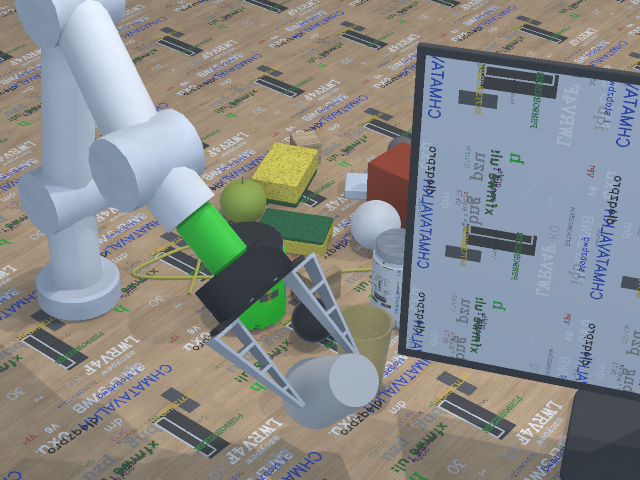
Estimate the distance between the camera and the surface at x=563, y=230.
(1) 4 feet (2) 6 feet
1
For the log: distance between the sponge located at x=301, y=230 and the surface at x=104, y=298? [feet] A rough figure will do.
1 foot.
Is the cup located at x=331, y=388 nearer the camera than the surface at x=104, y=298 is?
(1) Yes (2) No
1
Estimate how far from the lens the surface at x=90, y=422 is.
(1) 14 feet (2) 3 feet (3) 8 feet (4) 5 feet
4
Hey, which is nearer the camera, the surface at x=147, y=82 or the ball located at x=373, y=222?
(1) the ball located at x=373, y=222 (2) the surface at x=147, y=82
1
Distance from camera: which is greater, the surface at x=161, y=209 or the sponge located at x=301, y=230?
(1) the sponge located at x=301, y=230 (2) the surface at x=161, y=209
1
